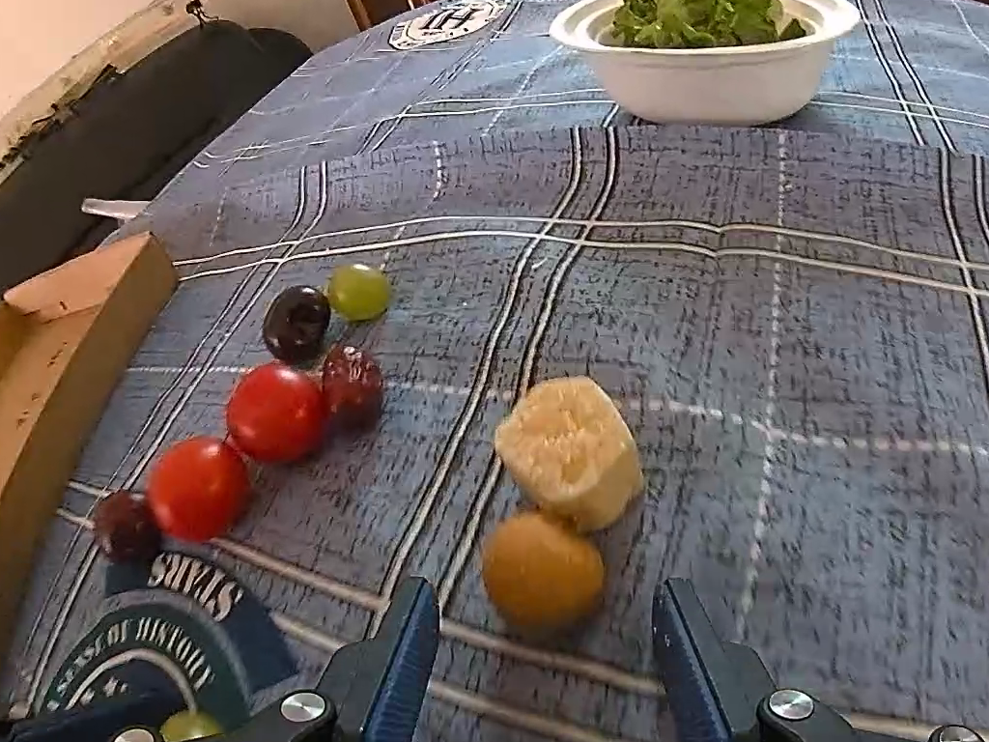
the brown round fruit seen at column 545, row 575 width, estimated (centimeters) = 2.4
viewer distance to the blue plaid cloth (centimeters) = 15.5
